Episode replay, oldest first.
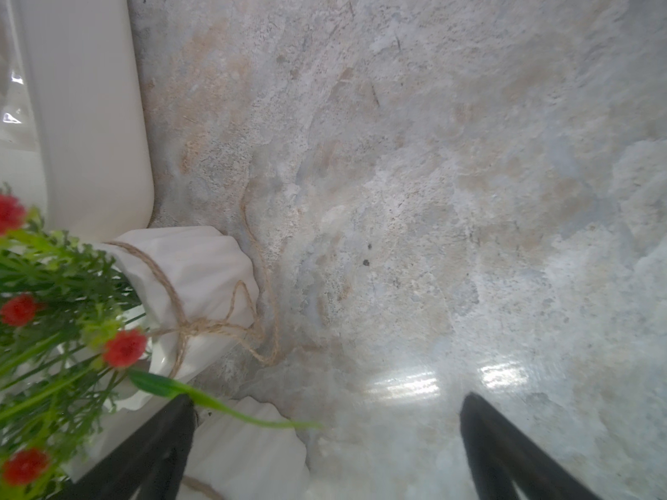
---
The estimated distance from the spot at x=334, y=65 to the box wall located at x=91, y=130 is 0.159 m.
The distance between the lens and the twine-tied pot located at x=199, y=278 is 0.166 m.
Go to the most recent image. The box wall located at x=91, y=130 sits 0.177 m from the camera.
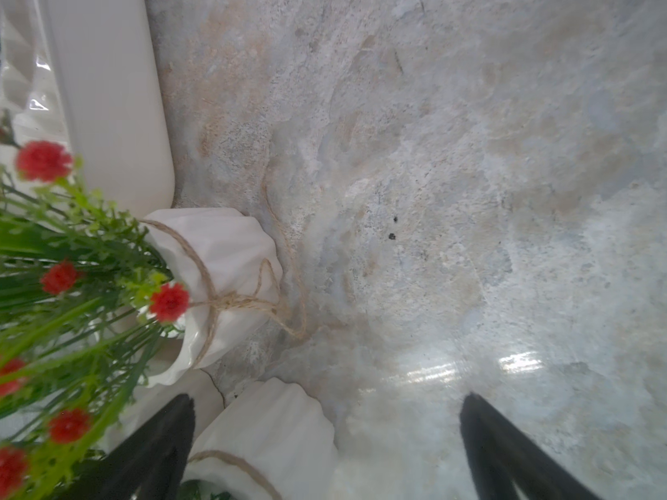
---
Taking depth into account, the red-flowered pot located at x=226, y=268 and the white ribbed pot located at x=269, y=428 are 0.107 m apart.
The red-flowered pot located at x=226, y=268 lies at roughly 0.159 m from the camera.
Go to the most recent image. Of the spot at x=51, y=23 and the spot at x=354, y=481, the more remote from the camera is the spot at x=354, y=481.
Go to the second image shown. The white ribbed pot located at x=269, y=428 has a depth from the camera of 0.187 m.
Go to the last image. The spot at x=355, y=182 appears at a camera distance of 0.192 m.
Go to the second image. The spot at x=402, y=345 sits 0.198 m from the camera.
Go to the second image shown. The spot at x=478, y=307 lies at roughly 0.179 m from the camera.
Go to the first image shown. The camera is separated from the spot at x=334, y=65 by 0.182 m.
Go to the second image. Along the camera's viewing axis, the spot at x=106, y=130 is 0.171 m out.
